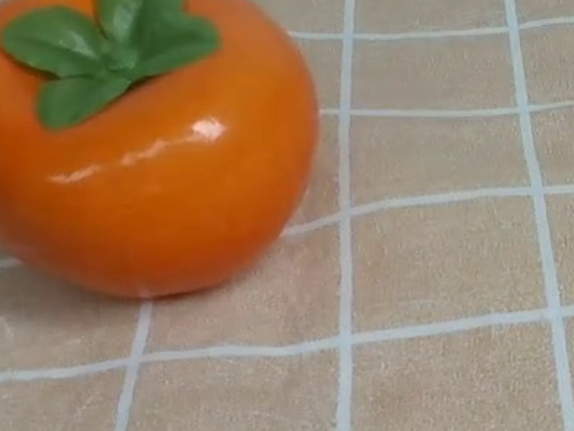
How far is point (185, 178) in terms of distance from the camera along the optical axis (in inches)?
11.69

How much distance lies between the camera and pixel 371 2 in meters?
0.42

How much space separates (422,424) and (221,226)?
64 millimetres

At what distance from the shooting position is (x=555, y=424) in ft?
0.94

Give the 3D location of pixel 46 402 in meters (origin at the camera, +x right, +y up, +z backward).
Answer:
(-0.056, -0.044, -0.322)

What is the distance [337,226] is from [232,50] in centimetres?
6.2

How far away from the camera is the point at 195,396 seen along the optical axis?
31.3cm

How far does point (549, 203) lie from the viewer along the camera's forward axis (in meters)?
0.34

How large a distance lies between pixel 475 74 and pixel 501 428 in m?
0.13

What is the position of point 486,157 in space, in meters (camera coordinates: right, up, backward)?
(0.054, 0.016, -0.357)

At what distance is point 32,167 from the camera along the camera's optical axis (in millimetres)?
298

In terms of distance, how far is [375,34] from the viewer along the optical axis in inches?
16.14

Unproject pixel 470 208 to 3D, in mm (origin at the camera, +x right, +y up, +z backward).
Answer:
(48, 2, -343)

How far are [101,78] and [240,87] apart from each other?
0.03 meters

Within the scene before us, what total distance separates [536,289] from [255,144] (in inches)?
3.01

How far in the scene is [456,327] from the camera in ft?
1.03

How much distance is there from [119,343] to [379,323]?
0.06 m

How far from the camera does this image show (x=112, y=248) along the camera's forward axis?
0.997ft
